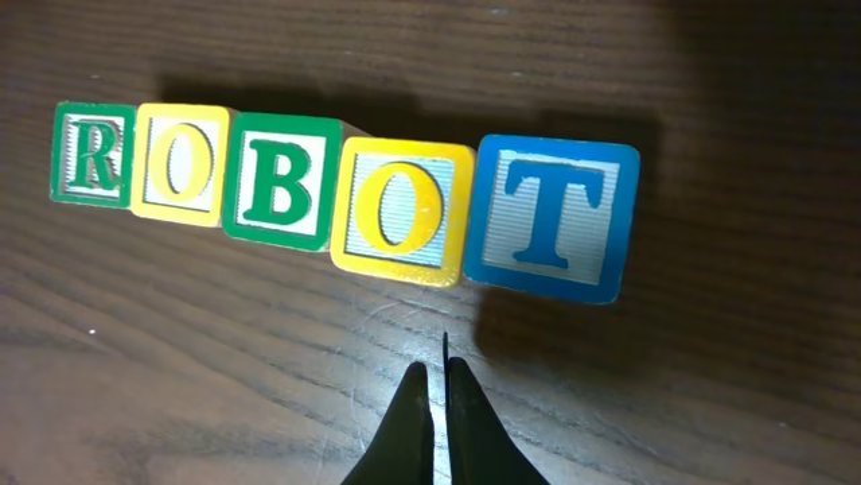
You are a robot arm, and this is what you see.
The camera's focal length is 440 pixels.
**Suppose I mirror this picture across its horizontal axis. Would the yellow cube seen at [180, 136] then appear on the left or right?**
Left

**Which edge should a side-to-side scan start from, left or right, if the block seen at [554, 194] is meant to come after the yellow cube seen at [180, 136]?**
Left

